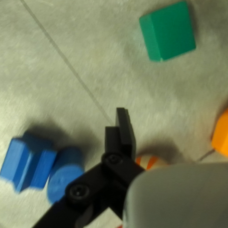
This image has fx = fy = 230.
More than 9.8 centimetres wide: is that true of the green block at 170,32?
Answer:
No
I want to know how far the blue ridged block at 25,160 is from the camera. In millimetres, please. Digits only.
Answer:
202
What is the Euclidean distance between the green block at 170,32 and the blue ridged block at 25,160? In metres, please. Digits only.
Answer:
0.163
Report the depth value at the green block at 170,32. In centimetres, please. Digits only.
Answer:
18.8
